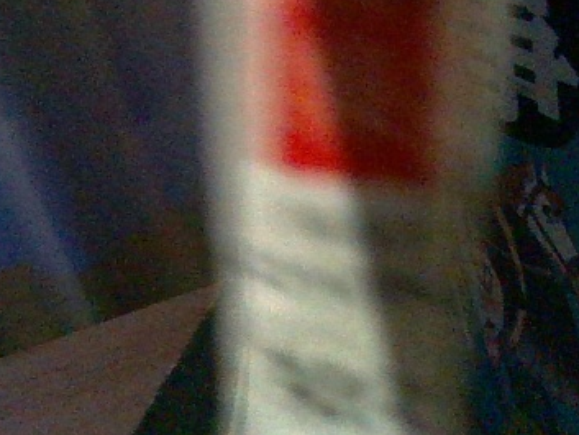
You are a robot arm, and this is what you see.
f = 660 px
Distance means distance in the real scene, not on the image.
the spot at column 36, row 432–the spot at column 568, row 145 distance: 23.3 cm
distant one of the spot at column 86, row 383, the spot at column 350, row 389: The spot at column 86, row 383
measured depth of the spot at column 568, row 145: 10.9 cm
